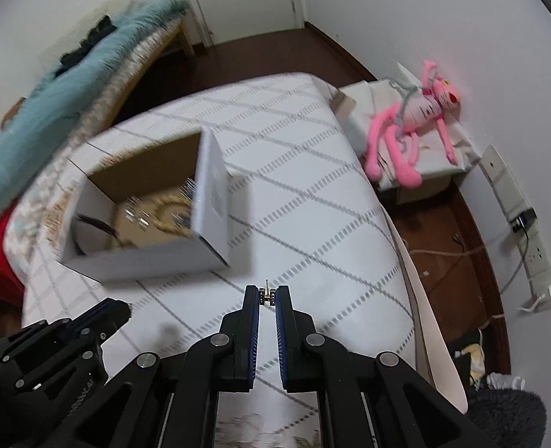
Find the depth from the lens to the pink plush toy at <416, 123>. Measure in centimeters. roughly 57.2 centimeters
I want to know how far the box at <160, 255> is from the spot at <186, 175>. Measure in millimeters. roughly 120 millimeters
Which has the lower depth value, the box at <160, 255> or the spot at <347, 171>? the box at <160, 255>
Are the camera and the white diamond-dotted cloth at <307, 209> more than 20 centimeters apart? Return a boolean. true
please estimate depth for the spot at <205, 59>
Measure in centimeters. roughly 153.8 centimeters
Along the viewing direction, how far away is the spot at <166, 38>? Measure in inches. roughly 40.8 inches
